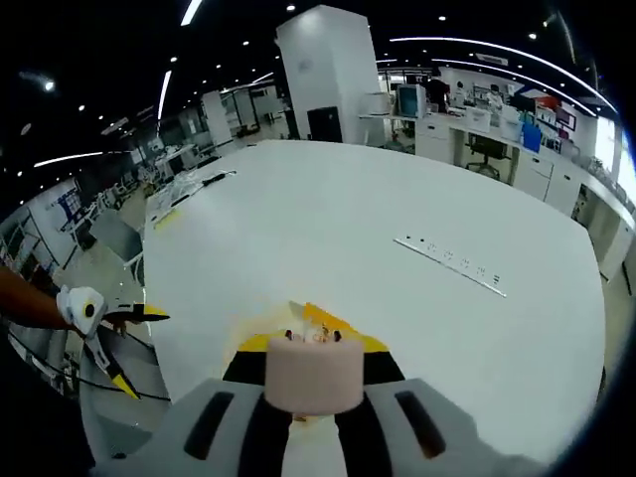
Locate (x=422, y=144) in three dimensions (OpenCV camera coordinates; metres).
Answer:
(1.178, -1.061, 1.907)

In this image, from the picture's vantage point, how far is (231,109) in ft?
16.28

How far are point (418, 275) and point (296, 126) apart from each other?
139.88 inches

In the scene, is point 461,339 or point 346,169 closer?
point 461,339

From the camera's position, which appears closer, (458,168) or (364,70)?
(458,168)

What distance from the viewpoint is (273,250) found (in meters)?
0.50

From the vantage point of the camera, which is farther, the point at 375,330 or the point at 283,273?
the point at 283,273

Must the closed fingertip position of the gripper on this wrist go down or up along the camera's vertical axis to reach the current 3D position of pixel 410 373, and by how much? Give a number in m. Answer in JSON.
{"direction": "down", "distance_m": 0.135}

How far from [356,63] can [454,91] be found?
3.76m

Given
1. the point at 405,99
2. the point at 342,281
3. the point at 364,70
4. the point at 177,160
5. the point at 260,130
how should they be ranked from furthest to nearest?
the point at 260,130 → the point at 177,160 → the point at 364,70 → the point at 405,99 → the point at 342,281

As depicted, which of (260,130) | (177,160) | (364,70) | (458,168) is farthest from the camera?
(260,130)

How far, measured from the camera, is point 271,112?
517.2cm

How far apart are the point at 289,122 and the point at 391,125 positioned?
1807 millimetres

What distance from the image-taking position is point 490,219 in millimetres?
443

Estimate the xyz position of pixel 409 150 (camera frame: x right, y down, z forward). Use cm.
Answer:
(126.4, -121.3, 241.4)

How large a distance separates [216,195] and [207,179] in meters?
0.37

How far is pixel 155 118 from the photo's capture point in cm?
388.1

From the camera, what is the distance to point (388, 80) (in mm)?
4439

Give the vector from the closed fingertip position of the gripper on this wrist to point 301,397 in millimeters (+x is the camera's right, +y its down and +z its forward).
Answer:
(-15, -9, -78)

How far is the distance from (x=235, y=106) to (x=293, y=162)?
5826 millimetres

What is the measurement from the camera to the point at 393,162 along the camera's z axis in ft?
2.70

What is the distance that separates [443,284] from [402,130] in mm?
3763

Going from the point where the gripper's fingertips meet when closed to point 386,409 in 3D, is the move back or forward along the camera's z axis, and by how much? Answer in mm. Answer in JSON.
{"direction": "back", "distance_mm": 80}

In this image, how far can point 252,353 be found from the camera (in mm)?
81

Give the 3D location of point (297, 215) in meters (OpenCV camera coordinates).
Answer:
(-0.051, -0.076, 0.606)

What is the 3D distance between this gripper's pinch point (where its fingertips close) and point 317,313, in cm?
19.5

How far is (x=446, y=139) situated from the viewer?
169.9 cm
